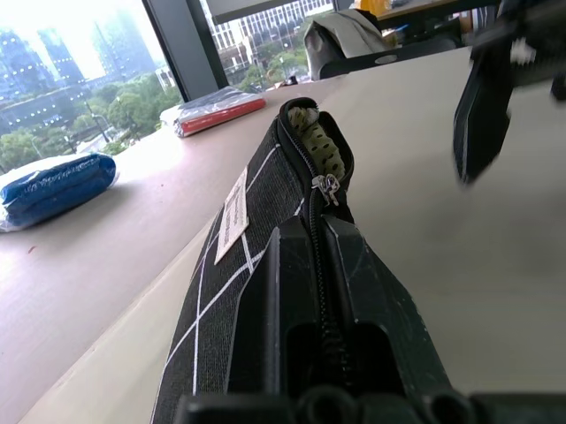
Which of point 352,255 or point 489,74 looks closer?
point 352,255

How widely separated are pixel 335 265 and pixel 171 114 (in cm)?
64.5

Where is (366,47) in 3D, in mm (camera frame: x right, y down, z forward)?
(278, -551, 1142)

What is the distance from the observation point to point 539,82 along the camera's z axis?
166 millimetres

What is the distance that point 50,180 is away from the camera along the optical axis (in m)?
0.42

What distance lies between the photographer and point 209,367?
4.54 inches

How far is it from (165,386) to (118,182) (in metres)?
0.41

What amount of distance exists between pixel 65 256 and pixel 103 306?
12.4 cm

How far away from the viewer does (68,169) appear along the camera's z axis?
1.437 ft

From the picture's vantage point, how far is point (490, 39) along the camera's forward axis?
0.546 feet

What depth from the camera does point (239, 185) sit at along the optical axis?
0.18m

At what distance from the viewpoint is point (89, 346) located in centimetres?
21.1

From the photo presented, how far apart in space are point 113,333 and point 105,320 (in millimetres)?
19

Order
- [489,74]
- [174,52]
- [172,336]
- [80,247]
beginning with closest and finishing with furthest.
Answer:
[489,74] → [172,336] → [80,247] → [174,52]

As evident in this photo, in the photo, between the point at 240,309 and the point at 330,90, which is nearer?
the point at 240,309

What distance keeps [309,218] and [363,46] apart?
1207 mm

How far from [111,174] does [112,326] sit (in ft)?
1.01

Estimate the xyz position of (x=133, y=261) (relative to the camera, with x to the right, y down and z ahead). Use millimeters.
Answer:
(-120, 38, 285)

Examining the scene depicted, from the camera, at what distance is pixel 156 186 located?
0.43 metres

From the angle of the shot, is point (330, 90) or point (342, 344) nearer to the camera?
point (342, 344)

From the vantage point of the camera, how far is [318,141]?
14.3 cm

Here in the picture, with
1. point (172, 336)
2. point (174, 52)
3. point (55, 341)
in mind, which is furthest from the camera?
point (174, 52)

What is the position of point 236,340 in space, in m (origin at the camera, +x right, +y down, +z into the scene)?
(-0.008, 0.023, 0.064)
